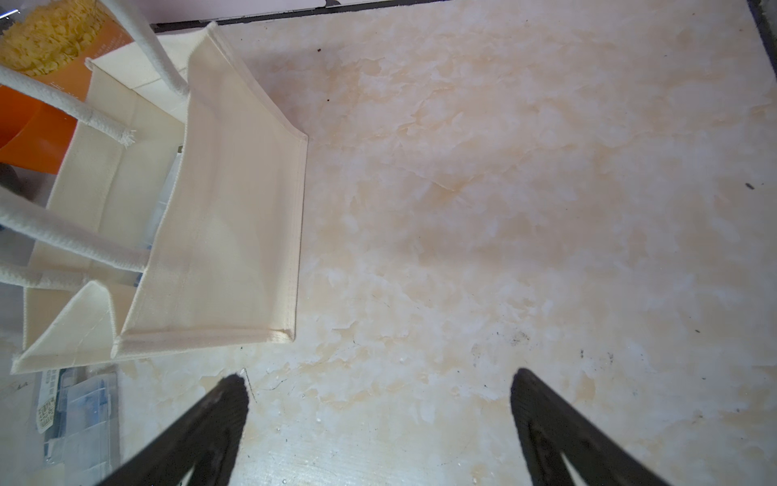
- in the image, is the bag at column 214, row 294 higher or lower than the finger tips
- Higher
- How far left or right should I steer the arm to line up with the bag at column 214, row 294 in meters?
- Left: 0.130 metres
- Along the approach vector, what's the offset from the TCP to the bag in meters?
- About 0.107 metres
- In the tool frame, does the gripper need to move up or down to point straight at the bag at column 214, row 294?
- Down
